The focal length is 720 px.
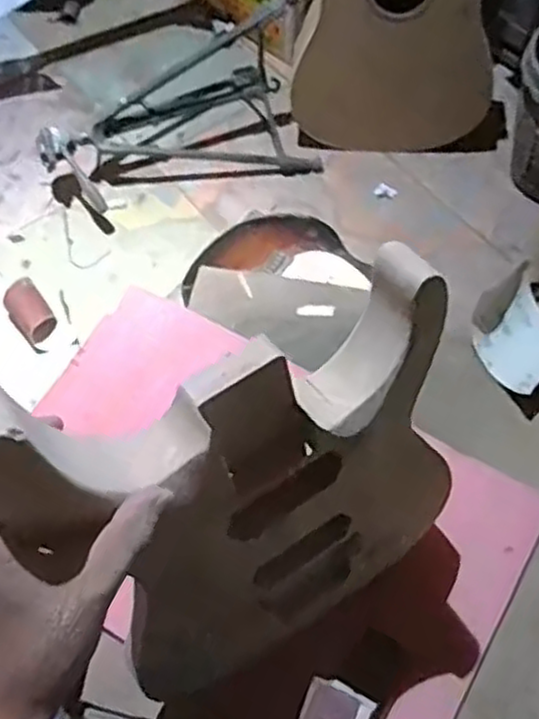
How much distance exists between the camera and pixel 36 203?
1.472m

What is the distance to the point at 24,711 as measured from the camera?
32.8 centimetres

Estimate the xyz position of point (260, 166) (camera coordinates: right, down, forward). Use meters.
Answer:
(-0.019, -0.398, 1.521)

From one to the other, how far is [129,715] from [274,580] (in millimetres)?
249

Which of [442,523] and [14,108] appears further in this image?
[14,108]

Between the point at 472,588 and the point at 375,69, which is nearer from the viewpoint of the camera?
the point at 472,588

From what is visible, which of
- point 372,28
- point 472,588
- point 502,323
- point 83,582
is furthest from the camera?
point 372,28

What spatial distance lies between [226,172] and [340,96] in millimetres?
272

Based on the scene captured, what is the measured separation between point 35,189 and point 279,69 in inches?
21.55

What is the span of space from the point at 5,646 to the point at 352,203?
1.250 m

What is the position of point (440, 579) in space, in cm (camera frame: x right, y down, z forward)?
(16.0, 20.7, 67.0)

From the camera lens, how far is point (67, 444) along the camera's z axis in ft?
1.135

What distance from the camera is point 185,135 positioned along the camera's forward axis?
155.2cm

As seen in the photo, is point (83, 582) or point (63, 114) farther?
point (63, 114)

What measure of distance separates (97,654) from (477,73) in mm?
1218

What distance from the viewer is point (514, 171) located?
1386 mm

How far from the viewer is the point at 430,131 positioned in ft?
4.795

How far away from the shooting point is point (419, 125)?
1.450 metres

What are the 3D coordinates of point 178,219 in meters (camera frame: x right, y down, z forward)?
(-0.181, -0.277, 1.453)

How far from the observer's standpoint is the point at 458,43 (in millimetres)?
1325

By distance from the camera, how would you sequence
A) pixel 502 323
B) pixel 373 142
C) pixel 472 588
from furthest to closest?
pixel 373 142 → pixel 502 323 → pixel 472 588

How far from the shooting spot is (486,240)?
4.487 ft

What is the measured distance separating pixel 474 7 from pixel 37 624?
1276mm
